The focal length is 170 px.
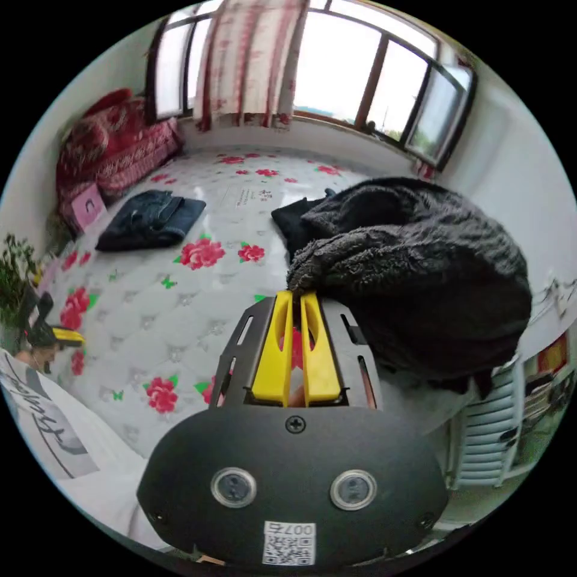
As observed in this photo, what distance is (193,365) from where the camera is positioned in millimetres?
373

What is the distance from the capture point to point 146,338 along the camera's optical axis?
0.375 meters

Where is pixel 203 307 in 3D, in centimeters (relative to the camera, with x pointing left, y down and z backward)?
(26.2, 3.5, -46.4)

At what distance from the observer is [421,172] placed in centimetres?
140.8

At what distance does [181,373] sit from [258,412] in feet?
1.435

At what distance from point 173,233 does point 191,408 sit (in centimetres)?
60.7

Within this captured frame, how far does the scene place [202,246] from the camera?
1.945ft

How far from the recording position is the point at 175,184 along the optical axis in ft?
2.812

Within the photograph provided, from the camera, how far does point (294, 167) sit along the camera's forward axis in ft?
3.967

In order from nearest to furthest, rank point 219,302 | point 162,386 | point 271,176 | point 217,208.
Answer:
point 162,386 → point 219,302 → point 217,208 → point 271,176

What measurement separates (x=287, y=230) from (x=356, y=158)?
179.4 cm

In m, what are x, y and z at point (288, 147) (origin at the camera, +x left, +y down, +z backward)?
(0.029, -1.606, -1.431)

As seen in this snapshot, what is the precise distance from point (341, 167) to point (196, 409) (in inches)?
84.08

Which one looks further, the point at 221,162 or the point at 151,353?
the point at 221,162

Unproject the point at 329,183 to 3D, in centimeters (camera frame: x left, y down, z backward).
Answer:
(-29.6, -88.5, -114.7)

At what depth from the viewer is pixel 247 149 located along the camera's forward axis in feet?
4.491

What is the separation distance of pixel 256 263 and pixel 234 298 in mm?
158

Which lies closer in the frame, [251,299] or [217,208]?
[251,299]

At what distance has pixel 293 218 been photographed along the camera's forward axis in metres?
0.710

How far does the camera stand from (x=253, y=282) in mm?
543

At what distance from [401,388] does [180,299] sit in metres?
0.743

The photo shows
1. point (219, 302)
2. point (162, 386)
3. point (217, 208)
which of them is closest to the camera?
point (162, 386)

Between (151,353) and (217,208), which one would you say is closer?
(151,353)
